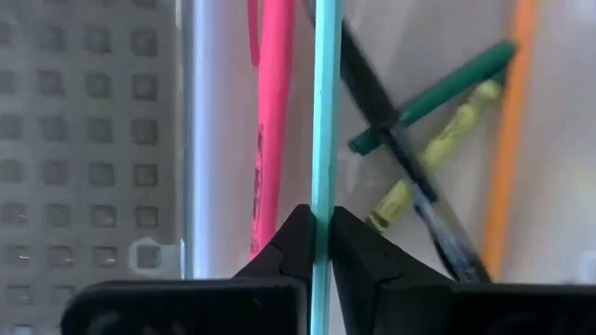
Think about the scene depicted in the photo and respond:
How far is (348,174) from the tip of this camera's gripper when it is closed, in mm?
23

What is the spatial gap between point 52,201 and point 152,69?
6.5 cm

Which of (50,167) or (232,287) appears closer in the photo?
(232,287)

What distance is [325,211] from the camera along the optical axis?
9.1cm

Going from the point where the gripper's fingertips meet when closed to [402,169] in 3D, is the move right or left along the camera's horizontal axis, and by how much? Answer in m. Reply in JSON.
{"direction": "right", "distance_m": 0.031}

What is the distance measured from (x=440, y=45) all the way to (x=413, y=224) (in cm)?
7.3

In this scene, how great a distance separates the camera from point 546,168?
0.127 m

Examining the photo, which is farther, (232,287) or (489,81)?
(489,81)

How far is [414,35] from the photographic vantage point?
0.118m

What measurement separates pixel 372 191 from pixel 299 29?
0.070 meters

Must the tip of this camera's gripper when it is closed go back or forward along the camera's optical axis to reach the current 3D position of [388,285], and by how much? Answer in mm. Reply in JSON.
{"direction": "back", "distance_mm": 50}

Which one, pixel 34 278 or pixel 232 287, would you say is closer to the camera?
pixel 232 287

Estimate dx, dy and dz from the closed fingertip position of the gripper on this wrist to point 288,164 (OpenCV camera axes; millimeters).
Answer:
(-15, -21, 10)

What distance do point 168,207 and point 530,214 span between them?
152 millimetres

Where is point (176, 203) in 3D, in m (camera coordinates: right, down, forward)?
(-0.049, 0.013, 0.119)

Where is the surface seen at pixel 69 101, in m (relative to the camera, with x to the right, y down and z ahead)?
(-0.087, -0.026, 0.113)

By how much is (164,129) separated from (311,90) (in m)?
0.059

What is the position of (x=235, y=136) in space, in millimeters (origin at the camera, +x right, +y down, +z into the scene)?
(-25, -13, 115)

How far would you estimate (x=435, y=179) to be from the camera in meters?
0.123

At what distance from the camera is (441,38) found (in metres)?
0.119

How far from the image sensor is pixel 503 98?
0.122 meters

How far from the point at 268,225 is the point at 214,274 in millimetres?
31

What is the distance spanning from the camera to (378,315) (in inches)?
2.56

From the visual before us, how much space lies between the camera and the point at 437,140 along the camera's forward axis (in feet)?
0.394

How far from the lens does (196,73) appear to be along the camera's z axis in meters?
0.111
